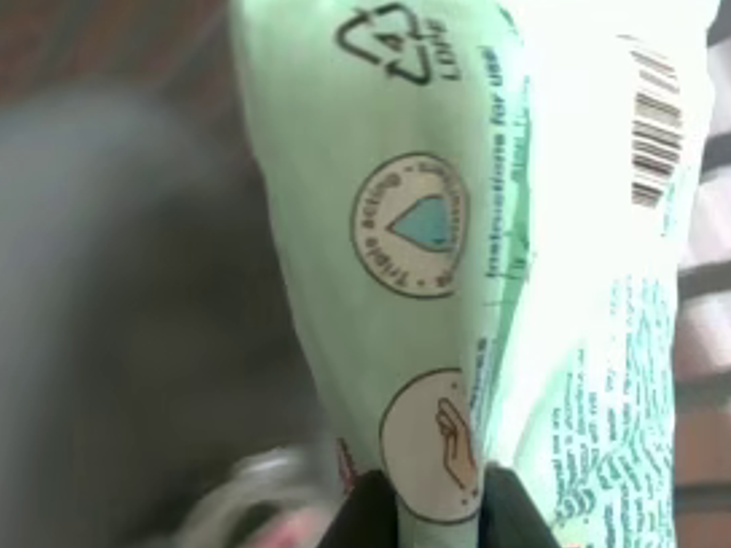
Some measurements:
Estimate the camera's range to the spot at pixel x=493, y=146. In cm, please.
About 10.4 centimeters.

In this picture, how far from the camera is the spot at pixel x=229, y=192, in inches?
About 14.5 inches.

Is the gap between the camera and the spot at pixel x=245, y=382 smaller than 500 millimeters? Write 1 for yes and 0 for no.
1

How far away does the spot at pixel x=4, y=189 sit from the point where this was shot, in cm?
About 31.7 centimeters.

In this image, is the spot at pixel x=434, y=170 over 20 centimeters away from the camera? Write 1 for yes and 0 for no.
0

